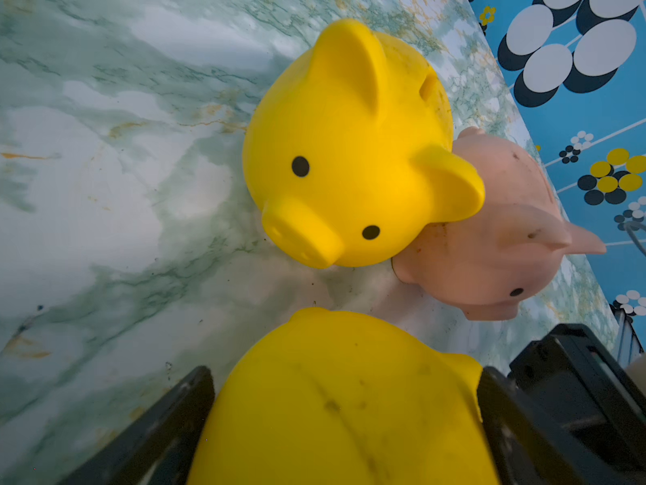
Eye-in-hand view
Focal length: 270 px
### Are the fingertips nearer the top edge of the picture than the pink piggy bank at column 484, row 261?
no

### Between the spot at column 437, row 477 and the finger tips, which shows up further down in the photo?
the spot at column 437, row 477

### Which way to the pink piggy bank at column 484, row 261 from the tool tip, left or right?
right

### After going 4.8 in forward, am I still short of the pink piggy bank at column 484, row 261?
no

